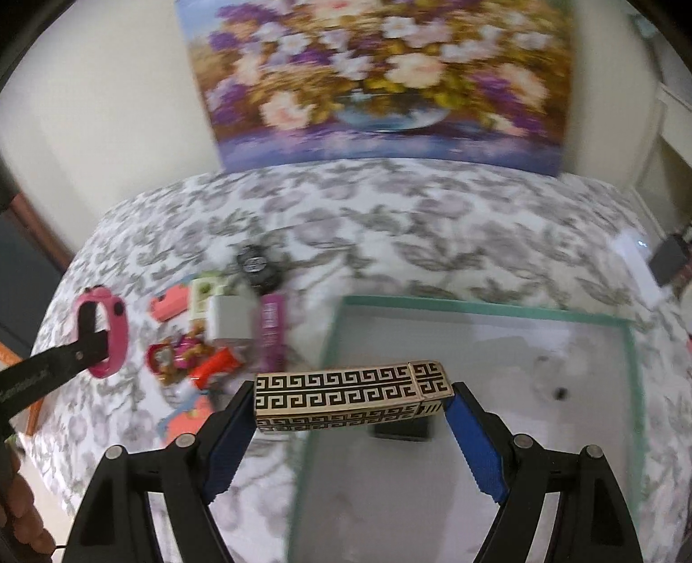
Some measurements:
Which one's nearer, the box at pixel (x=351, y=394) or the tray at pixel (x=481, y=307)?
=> The box
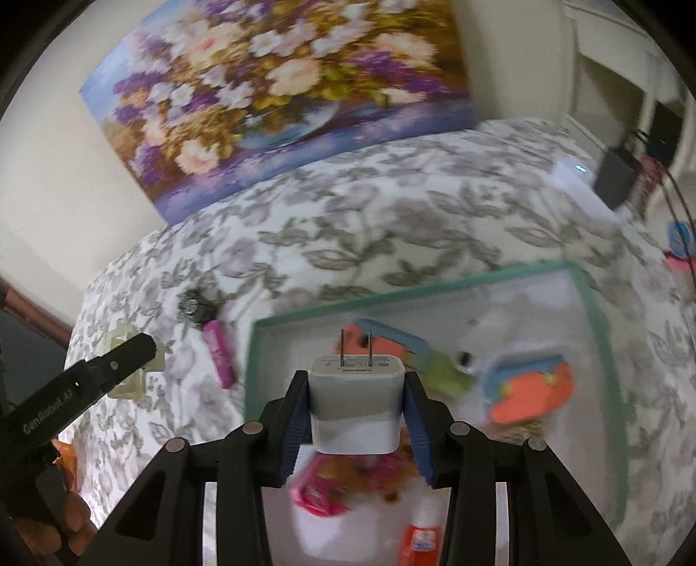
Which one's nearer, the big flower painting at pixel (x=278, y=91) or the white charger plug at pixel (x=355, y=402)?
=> The white charger plug
